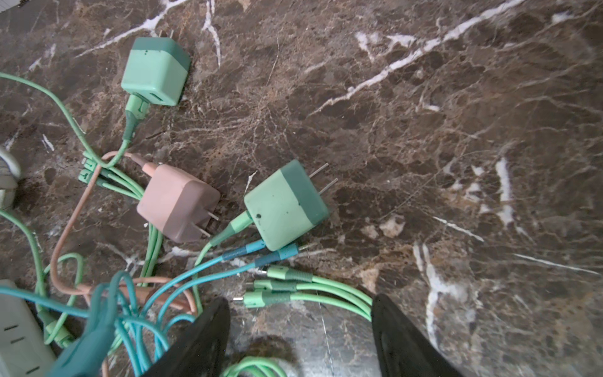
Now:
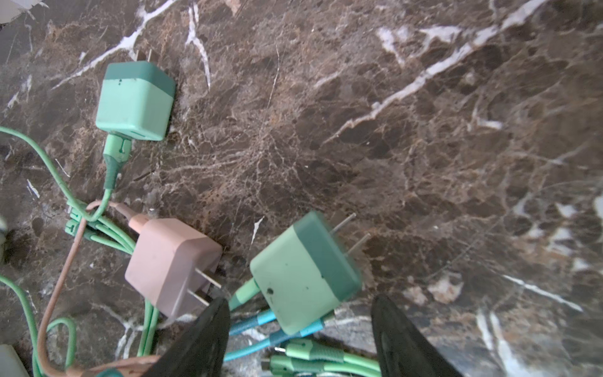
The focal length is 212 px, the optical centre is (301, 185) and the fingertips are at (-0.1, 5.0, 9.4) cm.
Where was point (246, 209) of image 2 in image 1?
[242, 165]
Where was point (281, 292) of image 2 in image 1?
[267, 216]
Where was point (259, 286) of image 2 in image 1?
[251, 214]
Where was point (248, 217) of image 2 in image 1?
[243, 171]
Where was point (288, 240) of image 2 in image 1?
[275, 178]
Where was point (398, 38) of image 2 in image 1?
[370, 40]
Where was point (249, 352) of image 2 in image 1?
[237, 273]
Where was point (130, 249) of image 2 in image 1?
[139, 194]
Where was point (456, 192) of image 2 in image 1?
[404, 156]
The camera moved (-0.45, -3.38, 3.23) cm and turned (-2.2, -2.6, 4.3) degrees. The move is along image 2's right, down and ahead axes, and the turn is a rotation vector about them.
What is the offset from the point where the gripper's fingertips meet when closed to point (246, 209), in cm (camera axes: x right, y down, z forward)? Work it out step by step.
Same point in image 1: (242, 165)
Lens distortion: small
Corrected for the turn = (242, 165) rotated by (2.2, 2.6, -4.3) degrees = (250, 161)
Parallax in y = 161 - 209 = -48 px
Pixels from centre = 161 - 185 = -24 px
Depth = (focal length * move down - pixels from centre * move ahead) / parallax = (212 * (-3.38) - (-24) * 3.23) / (-48) = (-716.56 - (-77.52)) / (-48) = -639.04 / (-48) = 13.3 cm
Right of the camera = (x - centre x) * depth / focal length = (246 - 301) * 13.3 / 212 = -3.5 cm
Down from the camera = (y - centre y) * depth / focal length = (209 - 185) * 13.3 / 212 = 1.5 cm
From the fingertips = (right, down, depth) - fingertips = (-3.5, 1.5, 13.3) - (-0.1, 5.0, 9.4) = (-3.4, -3.5, 3.9) cm
Would closing now pinch that exact spot? no
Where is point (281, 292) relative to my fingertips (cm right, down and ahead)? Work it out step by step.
Same point in image 1: (267, 216)
Lens distortion: small
Corrected for the turn = (267, 216) rotated by (2.2, 2.6, -4.3) degrees = (279, 210)
Parallax in y = 210 - 292 = -82 px
Pixels from centre = 210 - 185 = 25 px
Depth = (focal length * move down - pixels from centre * move ahead) / parallax = (212 * (-3.38) - 25 * 3.23) / (-82) = (-716.56 - 80.75) / (-82) = -797.31 / (-82) = 9.7 cm
Right of the camera ≈ -0.9 cm
Down from the camera ≈ 4.6 cm
From the fingertips = (right, down, depth) - fingertips = (-0.9, 4.6, 9.7) - (-0.1, 5.0, 9.4) = (-0.8, -0.4, 0.3) cm
Would closing now pinch that exact spot? yes
